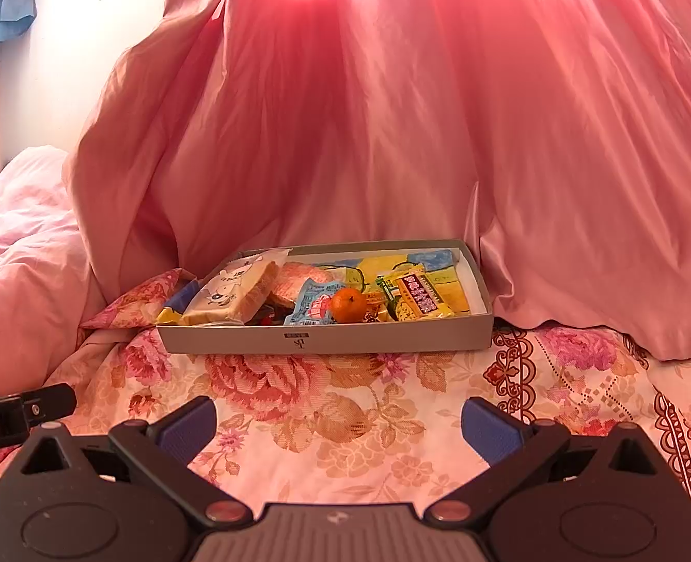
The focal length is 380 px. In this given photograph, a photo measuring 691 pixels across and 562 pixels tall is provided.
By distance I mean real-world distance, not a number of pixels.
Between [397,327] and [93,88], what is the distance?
103.8 centimetres

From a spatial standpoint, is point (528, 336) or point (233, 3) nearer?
point (528, 336)

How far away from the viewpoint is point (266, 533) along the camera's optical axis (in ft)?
0.159

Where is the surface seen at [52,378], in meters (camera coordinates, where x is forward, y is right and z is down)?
(0.381, -0.385, 0.120)

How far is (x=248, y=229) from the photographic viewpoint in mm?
647

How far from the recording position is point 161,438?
0.084 meters

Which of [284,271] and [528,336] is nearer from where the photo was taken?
[528,336]

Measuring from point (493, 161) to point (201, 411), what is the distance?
0.546m

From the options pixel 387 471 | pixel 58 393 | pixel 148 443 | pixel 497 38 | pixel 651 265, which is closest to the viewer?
pixel 148 443

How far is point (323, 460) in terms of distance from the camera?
0.303 m

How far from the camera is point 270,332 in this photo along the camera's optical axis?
1.141 feet

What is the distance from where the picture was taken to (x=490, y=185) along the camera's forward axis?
53.2 cm

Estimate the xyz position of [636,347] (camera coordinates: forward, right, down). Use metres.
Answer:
(0.334, 0.328, 0.068)

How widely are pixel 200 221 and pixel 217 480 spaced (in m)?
0.394

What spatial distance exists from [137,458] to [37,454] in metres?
0.027

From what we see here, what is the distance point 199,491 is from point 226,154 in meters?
0.556

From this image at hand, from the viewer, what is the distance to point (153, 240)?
1.747ft

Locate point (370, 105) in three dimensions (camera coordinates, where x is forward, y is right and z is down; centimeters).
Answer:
(51.6, 3.6, -25.7)

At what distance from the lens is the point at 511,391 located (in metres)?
0.324

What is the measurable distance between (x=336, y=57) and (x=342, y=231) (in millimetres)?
327

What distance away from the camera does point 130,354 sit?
430 mm

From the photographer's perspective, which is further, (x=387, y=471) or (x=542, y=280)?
(x=542, y=280)

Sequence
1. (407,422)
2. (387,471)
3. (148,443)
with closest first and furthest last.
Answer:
(148,443) → (387,471) → (407,422)
